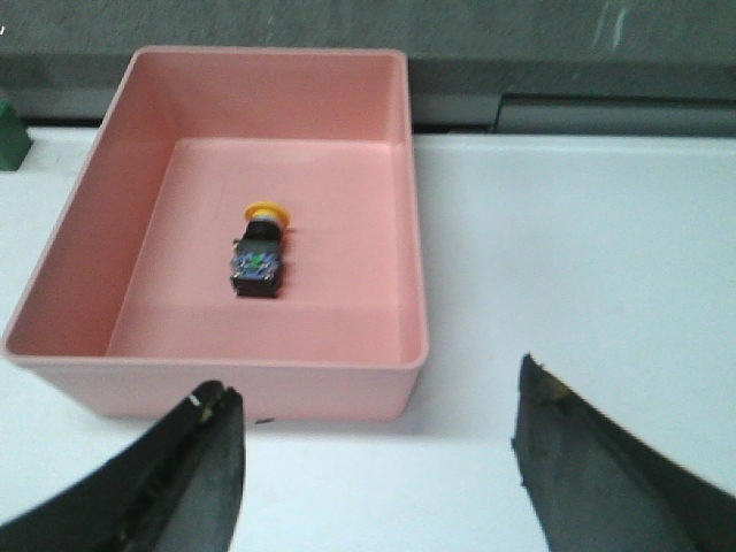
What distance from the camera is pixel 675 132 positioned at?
0.59 meters

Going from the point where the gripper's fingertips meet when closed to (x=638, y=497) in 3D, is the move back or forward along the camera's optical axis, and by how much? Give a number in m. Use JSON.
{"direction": "back", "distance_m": 0.047}

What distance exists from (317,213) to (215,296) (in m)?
0.12

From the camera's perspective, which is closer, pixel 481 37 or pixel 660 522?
pixel 660 522

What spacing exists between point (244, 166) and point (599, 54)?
34.7cm

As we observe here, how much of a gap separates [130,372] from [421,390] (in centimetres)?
19.9

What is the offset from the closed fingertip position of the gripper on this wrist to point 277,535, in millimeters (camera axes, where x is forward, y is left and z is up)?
(237, 57, -137)

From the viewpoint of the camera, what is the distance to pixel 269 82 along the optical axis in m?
0.52

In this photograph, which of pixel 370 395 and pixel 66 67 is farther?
pixel 66 67

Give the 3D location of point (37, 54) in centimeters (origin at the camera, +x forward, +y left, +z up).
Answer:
(51.3, 29.4, 18.7)

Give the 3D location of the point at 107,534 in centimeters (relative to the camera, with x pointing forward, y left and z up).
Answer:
(6.5, 2.9, -3.1)

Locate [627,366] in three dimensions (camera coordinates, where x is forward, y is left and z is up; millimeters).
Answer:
(428, -197, -78)

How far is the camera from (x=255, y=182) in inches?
21.22

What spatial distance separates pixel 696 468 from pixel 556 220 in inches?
8.95

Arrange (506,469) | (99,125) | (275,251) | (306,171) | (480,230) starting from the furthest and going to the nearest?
(99,125) > (306,171) > (480,230) > (275,251) > (506,469)

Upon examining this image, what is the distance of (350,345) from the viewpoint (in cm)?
43.2

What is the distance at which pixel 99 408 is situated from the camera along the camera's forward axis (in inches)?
15.05

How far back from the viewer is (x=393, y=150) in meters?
0.54

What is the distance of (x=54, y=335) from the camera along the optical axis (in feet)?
1.20

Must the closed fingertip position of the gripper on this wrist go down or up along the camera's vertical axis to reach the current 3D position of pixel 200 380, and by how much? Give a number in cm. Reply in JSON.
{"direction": "down", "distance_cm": 3.7}

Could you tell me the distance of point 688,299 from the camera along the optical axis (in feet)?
1.53

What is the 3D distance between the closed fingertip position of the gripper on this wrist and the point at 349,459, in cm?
28.4

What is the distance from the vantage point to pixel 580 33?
21.39 inches

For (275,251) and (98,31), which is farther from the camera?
(98,31)

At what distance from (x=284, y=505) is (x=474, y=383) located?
6.19 inches

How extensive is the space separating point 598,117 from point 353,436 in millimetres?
404

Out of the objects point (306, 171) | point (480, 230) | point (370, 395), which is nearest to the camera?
point (370, 395)
